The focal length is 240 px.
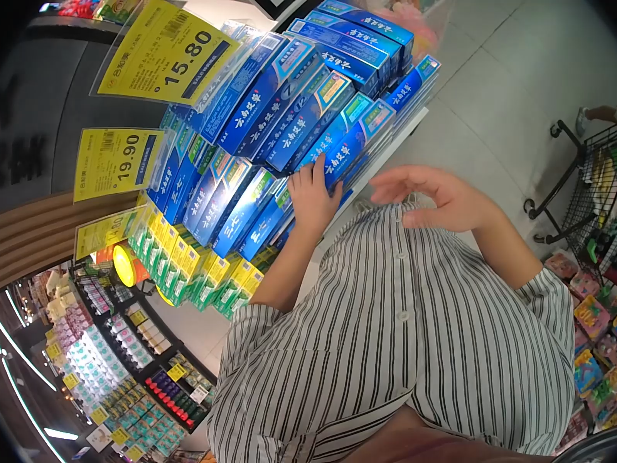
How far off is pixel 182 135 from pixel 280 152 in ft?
0.702

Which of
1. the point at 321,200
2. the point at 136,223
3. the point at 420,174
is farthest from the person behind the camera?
the point at 136,223

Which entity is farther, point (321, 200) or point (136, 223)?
point (136, 223)

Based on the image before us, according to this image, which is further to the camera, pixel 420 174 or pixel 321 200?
pixel 321 200

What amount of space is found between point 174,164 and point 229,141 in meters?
0.182

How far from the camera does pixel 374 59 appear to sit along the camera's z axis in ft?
1.095

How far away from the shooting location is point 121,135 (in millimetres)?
304

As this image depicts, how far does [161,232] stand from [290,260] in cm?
34.2

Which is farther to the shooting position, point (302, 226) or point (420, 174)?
point (302, 226)

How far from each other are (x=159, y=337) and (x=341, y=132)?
287.1 cm

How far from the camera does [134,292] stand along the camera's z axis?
214.9 centimetres

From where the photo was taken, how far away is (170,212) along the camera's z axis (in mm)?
470

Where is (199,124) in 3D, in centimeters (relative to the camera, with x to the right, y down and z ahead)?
(-19.8, -19.4, 36.2)

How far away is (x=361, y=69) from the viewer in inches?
13.64

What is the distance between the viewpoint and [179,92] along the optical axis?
295 mm

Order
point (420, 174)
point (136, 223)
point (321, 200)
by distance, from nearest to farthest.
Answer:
point (420, 174) < point (321, 200) < point (136, 223)

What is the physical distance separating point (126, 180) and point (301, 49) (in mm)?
414

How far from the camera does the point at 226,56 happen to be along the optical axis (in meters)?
0.297

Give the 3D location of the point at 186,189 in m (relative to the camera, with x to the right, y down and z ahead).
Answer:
(-0.263, -0.091, 0.454)

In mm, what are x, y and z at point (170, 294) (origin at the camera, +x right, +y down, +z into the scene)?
(-380, 166, 551)

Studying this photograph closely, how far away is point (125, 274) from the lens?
580mm

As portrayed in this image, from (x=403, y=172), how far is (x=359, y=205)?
101.7 cm

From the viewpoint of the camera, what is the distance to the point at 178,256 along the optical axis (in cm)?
50.2
